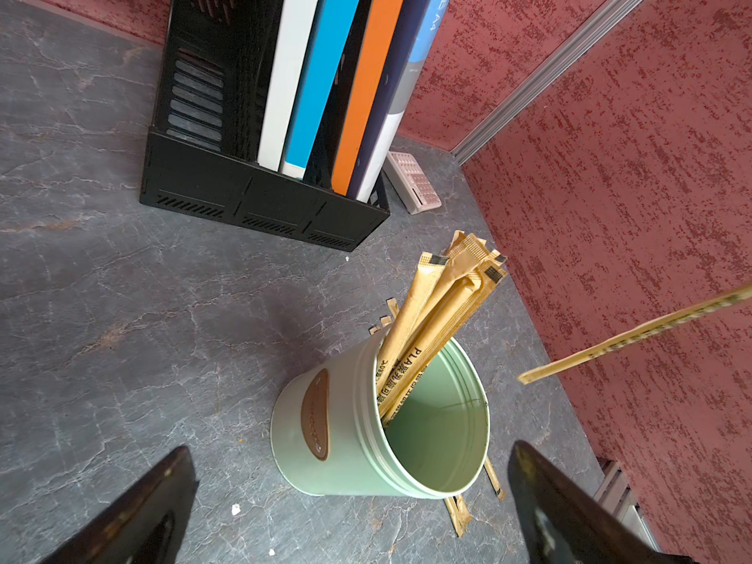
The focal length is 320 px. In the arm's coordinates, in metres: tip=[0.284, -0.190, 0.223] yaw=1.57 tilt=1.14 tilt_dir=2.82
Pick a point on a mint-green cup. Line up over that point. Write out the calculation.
Mint-green cup: pixel (425, 459)
Where the gripper would land: (196, 484)
Error right in the picture ~ 0.147 m
Error up in the picture ~ 0.015 m
Picture right, in the arm's axes = (cos(yaw), sin(yaw)) = (cos(1.57), sin(1.57)) = (0.001, 1.000)
Picture up, in the arm's axes = (-sin(yaw), cos(yaw)) = (-1.000, 0.001)
Move = error right * picture right + error up * picture up = 0.147 * (0.001, 1.000) + 0.015 * (-1.000, 0.001) = (-0.015, 0.147) m
New position = tip + move = (0.284, -0.190) + (-0.015, 0.147) = (0.269, -0.043) m
Length of the move = sqrt((-0.015)**2 + 0.147**2) = 0.148 m
Already lined up (within 0.02 m)? 0.148 >= 0.02, so no
